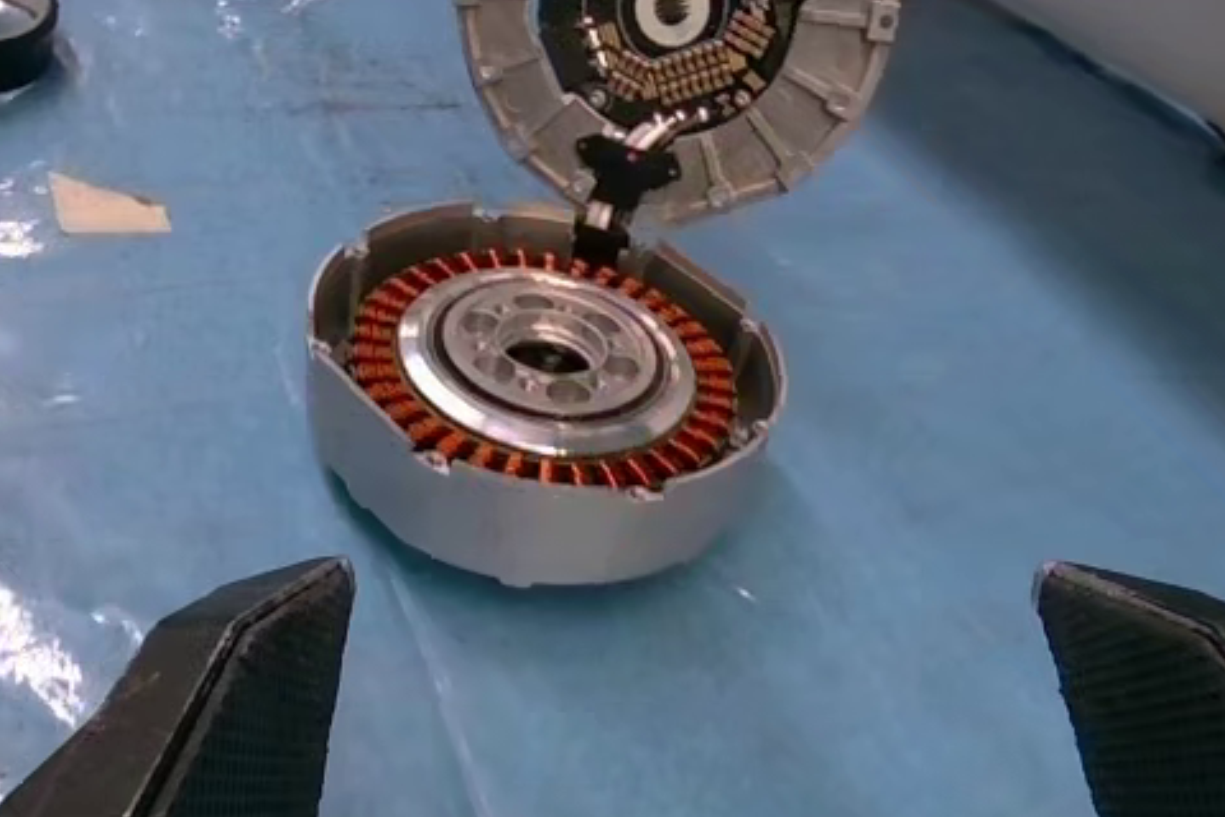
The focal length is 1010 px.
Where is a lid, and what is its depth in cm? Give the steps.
Location: (710, 24)
Edges: (468, 53), (886, 53)
Apparent size = 886 − 468 = 418 px
Real size ≈ 9.1 cm
Distance from the camera = focal length × real size ÷ apparent size = 1010 × 9.1 ÷ 418 = 22.0 cm
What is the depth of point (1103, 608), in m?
0.09
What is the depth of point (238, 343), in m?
0.23
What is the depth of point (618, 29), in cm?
22.0
